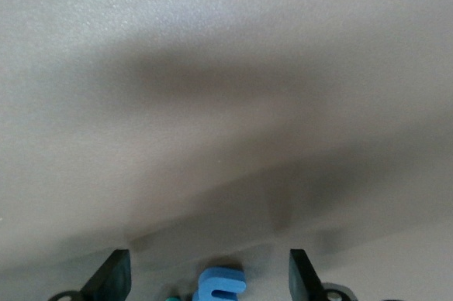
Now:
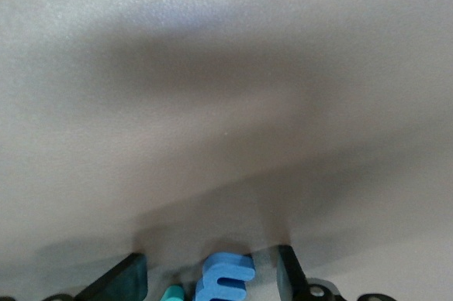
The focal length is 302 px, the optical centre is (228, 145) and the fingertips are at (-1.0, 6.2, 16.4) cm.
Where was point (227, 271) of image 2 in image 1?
[220, 284]
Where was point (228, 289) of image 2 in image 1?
out of view
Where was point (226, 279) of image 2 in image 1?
[220, 291]
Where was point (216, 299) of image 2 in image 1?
out of view
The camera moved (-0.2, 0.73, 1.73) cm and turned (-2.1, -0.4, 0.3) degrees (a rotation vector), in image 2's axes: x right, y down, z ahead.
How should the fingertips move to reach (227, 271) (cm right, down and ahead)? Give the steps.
In image 1: (220, 284)
Lens distortion: small
Corrected for the turn = (220, 284) rotated by (2.1, 0.4, -0.3) degrees = (223, 271)
Disparity in x = 223 − 227 = -4 px, too small to triangulate
Depth by eye ≈ 14.1 cm
Right of the camera = (x − centre x) × depth / focal length = (227 − 228) × 14.1 / 302 = 0.0 cm
Down from the camera = (y − centre y) × depth / focal length = (271 − 145) × 14.1 / 302 = 5.9 cm
Offset = (right, down, depth) − fingertips = (0.0, 5.9, 14.1) − (-1.0, 6.2, 16.4) = (1.0, -0.3, -2.3) cm
Between the fingers? yes
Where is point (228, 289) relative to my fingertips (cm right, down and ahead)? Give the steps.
In image 1: out of view, so can't triangulate
Depth by eye ≈ 14.5 cm
Right of the camera = (x − centre x) × depth / focal length = (228 − 228) × 14.5 / 302 = 0.0 cm
Down from the camera = (y − centre y) × depth / focal length = (289 − 145) × 14.5 / 302 = 6.9 cm
Offset = (right, down, depth) − fingertips = (0.0, 6.9, 14.5) − (-1.0, 6.2, 16.4) = (1.0, 0.7, -1.9) cm
Between the fingers? yes
